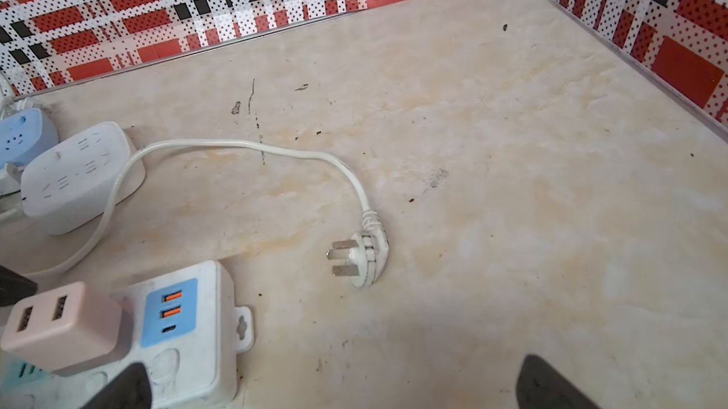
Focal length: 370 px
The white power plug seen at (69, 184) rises 3.2cm from the table.
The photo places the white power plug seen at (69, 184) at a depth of 32.7cm.
